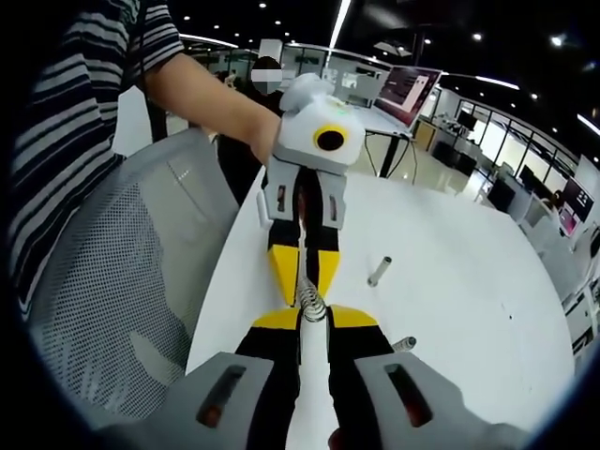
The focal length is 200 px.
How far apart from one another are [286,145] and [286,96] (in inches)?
1.82

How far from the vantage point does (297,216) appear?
0.574 ft

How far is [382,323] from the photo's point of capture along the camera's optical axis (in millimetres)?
228

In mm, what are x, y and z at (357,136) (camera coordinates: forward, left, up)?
(150, -41, 71)

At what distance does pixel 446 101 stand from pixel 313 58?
3.988 m

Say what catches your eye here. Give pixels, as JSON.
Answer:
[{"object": "spring", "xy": [311, 304]}]

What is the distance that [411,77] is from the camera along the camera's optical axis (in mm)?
488

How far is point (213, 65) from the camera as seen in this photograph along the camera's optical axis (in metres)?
3.649

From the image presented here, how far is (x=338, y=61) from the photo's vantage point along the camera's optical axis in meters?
3.995

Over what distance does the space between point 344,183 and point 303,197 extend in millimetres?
45

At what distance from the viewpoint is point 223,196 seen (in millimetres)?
336

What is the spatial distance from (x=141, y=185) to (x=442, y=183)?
394.2 cm

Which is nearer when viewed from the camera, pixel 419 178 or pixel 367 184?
pixel 367 184

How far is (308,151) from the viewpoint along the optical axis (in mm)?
164

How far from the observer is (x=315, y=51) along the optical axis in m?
3.919

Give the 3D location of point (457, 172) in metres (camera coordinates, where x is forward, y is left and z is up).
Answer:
(3.843, -3.750, 1.260)

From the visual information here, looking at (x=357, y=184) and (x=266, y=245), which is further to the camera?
(x=357, y=184)
